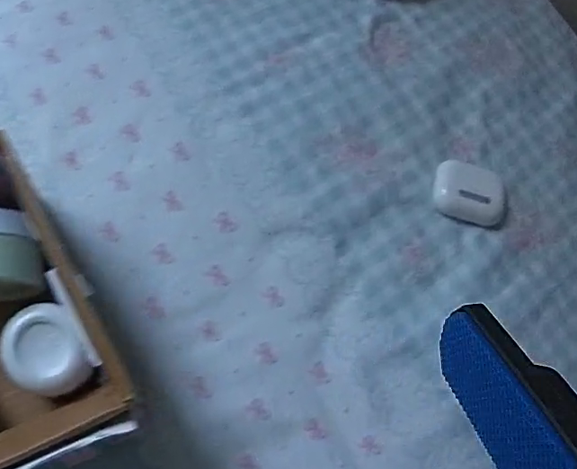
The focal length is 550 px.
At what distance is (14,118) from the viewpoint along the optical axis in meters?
0.37

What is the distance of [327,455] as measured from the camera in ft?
1.11

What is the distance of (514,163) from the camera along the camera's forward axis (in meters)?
0.43

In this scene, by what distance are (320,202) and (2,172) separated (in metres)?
0.22

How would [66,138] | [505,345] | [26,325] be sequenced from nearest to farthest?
[505,345], [26,325], [66,138]

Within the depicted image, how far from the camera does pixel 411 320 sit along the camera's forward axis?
0.38 m

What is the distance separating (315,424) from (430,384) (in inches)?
3.34

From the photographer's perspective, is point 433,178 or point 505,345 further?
point 433,178

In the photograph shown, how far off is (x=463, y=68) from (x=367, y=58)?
0.292 ft

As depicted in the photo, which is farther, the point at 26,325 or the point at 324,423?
the point at 324,423

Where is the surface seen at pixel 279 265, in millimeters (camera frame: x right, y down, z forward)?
(-6, 21, 379)

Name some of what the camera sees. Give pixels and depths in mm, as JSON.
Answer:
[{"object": "white earbud case", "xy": [468, 193], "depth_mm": 395}, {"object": "small white round jar", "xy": [44, 349], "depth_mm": 284}]

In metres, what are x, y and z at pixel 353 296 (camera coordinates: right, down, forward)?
(0.046, 0.043, 0.380)

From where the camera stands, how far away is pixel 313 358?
360 millimetres

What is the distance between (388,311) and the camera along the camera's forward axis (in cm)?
37.9

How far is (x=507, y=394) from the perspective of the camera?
91 mm

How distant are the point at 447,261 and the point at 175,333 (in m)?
0.20

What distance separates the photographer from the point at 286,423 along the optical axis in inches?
13.41
